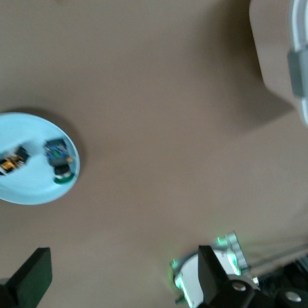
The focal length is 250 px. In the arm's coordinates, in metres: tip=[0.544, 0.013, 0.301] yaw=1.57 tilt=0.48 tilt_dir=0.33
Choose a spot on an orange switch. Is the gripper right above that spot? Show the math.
Orange switch: at (6, 165)
Where the gripper would land: (104, 101)
Error right in the picture ≈ -0.173 m
Error up in the picture ≈ -0.082 m
Picture right, in the arm's axes = (cos(yaw), sin(yaw)) = (cos(1.57), sin(1.57)) = (0.001, 1.000)
Picture up, in the arm's axes = (-sin(yaw), cos(yaw)) = (-1.000, 0.001)
Move = error right × picture right + error up × picture up = -0.173 × (0.001, 1.000) + (-0.082) × (-1.000, 0.001) = (0.082, -0.173) m
Goal = tip + move = (0.544, 0.013) + (0.082, -0.173) = (0.626, -0.160) m
Length of the move = √(0.082² + (-0.173)²) = 0.191 m
Lined up (within 0.02 m)? 0.191 ≥ 0.02, so no
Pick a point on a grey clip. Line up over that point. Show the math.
Grey clip: at (307, 69)
Where the gripper would land: (104, 101)
Error right in the picture ≈ 0.238 m
Error up in the picture ≈ 0.073 m
Picture right, in the arm's axes = (cos(yaw), sin(yaw)) = (cos(1.57), sin(1.57)) = (0.001, 1.000)
Picture up, in the arm's axes = (-sin(yaw), cos(yaw)) = (-1.000, 0.001)
Move = error right × picture right + error up × picture up = 0.238 × (0.001, 1.000) + 0.073 × (-1.000, 0.001) = (-0.073, 0.238) m
Goal = tip + move = (0.544, 0.013) + (-0.073, 0.238) = (0.471, 0.251) m
Length of the move = √((-0.073)² + 0.238²) = 0.249 m
Lined up before the move (within 0.02 m)? 0.249 ≥ 0.02, so no
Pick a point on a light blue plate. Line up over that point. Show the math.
Light blue plate: at (24, 191)
Where the gripper would land: (104, 101)
Error right in the picture ≈ -0.173 m
Error up in the picture ≈ -0.167 m
Picture right, in the arm's axes = (cos(yaw), sin(yaw)) = (cos(1.57), sin(1.57)) = (0.001, 1.000)
Picture up, in the arm's axes = (-sin(yaw), cos(yaw)) = (-1.000, 0.001)
Move = error right × picture right + error up × picture up = -0.173 × (0.001, 1.000) + (-0.167) × (-1.000, 0.001) = (0.167, -0.173) m
Goal = tip + move = (0.544, 0.013) + (0.167, -0.173) = (0.711, -0.160) m
Length of the move = √(0.167² + (-0.173)²) = 0.240 m
Lined up before the move (within 0.02 m)? 0.240 ≥ 0.02, so no
